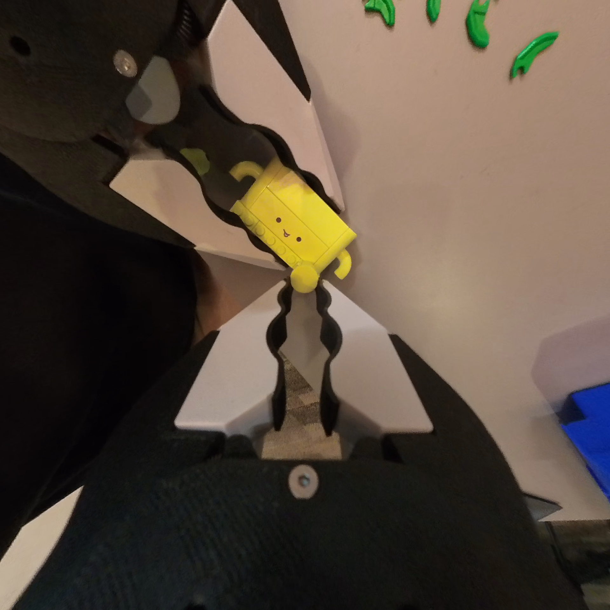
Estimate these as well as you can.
<question>what is distance between the surface at (596, 586) and the surface at (301, 319)
Use a full sentence.</question>
<answer>The estimated distance from the surface at (301, 319) to the surface at (596, 586) is 2854 mm.</answer>
<question>Are the camera and the surface at (452, 274) separated by more than 110 mm? (yes/no)</question>
<answer>Yes.</answer>
<question>Depth check: is the surface at (85, 524) in front of the surface at (301, 319) from the camera's point of view? (yes/no)</question>
<answer>Yes.</answer>
<question>Estimate the distance from the camera to the surface at (596, 586). Use a full sentence.</question>
<answer>Relative to the camera, the surface at (596, 586) sits at a depth of 1587 mm.</answer>
<question>Can you measure the surface at (452, 274) to the surface at (248, 6)? Use a full sentence.</question>
<answer>distance from the surface at (452, 274) to the surface at (248, 6) is roughly 175 mm</answer>
<question>Between the surface at (391, 141) and the surface at (85, 524), how far is it? Use a full sentence.</question>
<answer>Taking depth into account, the surface at (85, 524) and the surface at (391, 141) are 192 mm apart.</answer>
